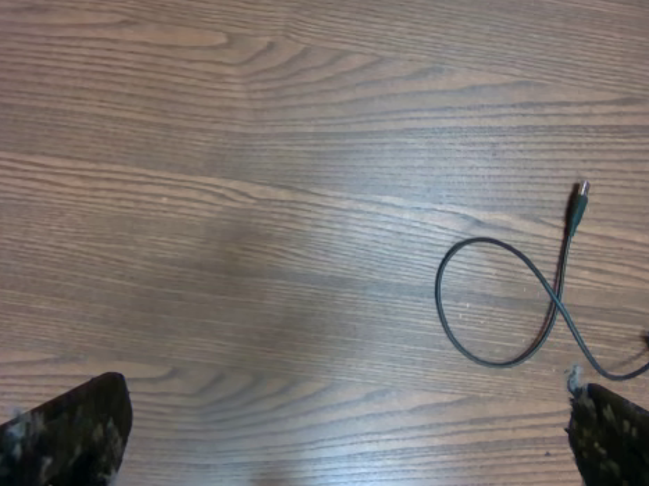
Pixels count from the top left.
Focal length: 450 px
the camera and the spot at (359, 249) more than 0.19 meters apart?

Yes

Quick one: depth of the spot at (514, 364)? Report lengths in m.

~0.388 meters

How far is the spot at (514, 364) from the spot at (232, 128)? Report lengths in m.

~0.320 meters

Which one is closer up, the spot at (482, 34) or the spot at (52, 447)?

The spot at (52, 447)

